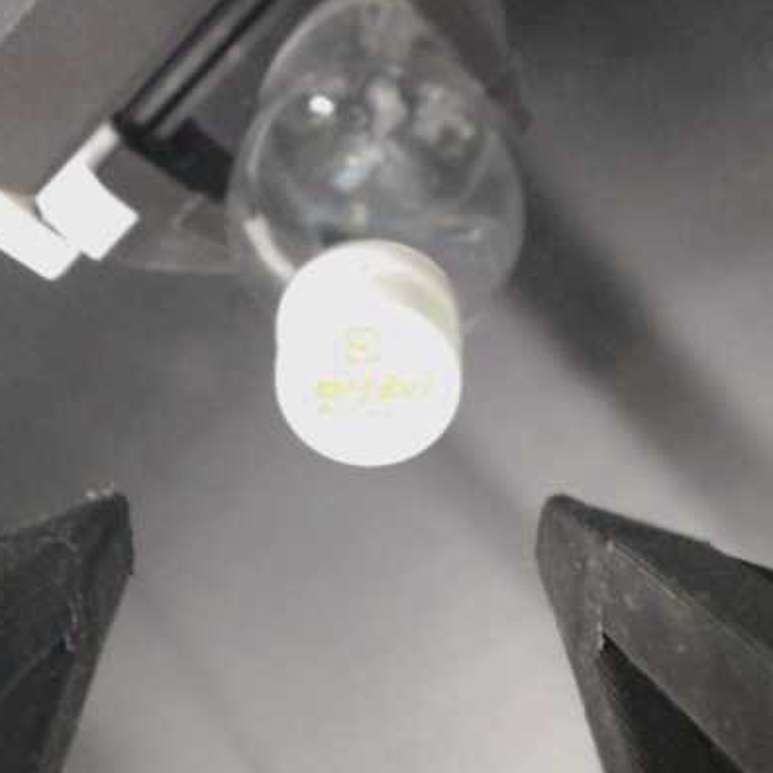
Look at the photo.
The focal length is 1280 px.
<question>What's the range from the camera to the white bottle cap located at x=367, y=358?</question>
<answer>Around 198 mm.</answer>
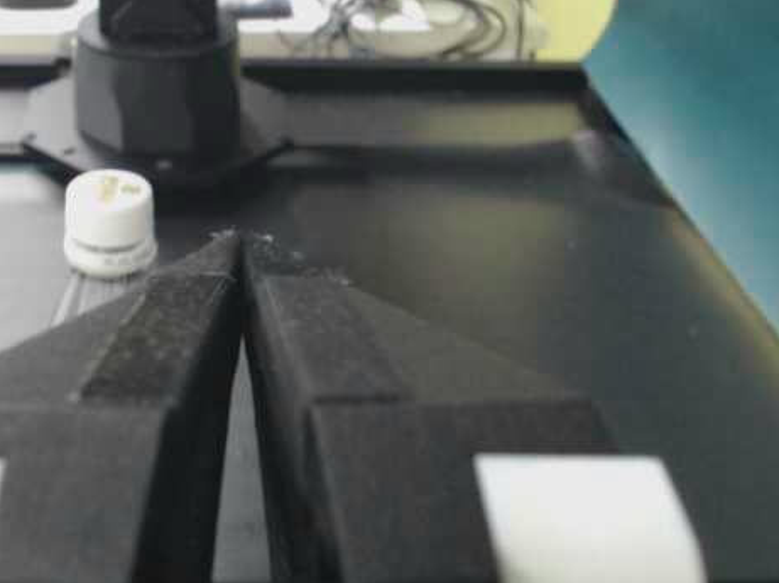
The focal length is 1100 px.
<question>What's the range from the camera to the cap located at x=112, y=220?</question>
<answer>Around 375 mm.</answer>
